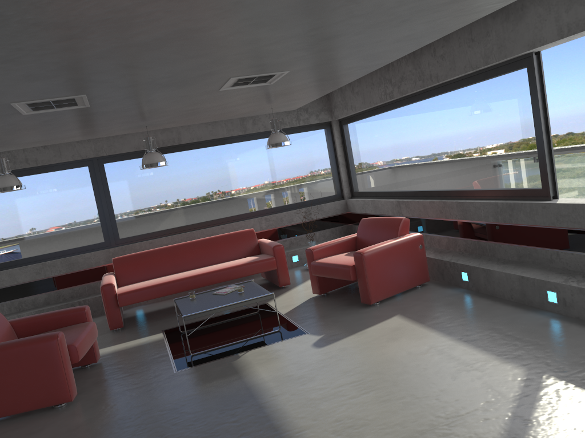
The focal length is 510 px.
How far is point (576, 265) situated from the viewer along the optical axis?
4867 millimetres

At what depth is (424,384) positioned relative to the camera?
12.4 ft

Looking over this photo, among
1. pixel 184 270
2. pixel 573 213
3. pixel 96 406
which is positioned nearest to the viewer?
pixel 96 406

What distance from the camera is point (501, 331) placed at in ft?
14.8

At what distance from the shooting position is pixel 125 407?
4.32 m

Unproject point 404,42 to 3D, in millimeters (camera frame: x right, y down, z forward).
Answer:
(961, -1513, 4335)

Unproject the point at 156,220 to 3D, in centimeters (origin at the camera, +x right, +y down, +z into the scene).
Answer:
(-231, 2, 860)

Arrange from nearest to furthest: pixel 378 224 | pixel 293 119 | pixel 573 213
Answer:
1. pixel 573 213
2. pixel 378 224
3. pixel 293 119

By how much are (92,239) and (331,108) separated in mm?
4768

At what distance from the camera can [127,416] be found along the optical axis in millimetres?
4137

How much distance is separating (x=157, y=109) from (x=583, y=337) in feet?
15.2

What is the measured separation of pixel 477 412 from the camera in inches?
129

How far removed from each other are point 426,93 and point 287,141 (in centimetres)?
204

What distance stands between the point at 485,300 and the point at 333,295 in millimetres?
1997

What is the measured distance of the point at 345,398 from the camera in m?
3.78

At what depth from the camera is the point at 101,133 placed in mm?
6788

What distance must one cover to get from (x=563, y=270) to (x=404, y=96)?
3308mm

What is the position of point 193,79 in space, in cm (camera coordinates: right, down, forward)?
(-84, -119, 431)

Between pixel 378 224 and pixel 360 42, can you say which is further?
pixel 378 224

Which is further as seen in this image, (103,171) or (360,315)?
(103,171)

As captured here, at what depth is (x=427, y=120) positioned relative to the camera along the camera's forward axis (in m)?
6.97

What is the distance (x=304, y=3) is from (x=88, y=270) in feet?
21.8

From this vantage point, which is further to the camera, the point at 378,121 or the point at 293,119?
the point at 293,119
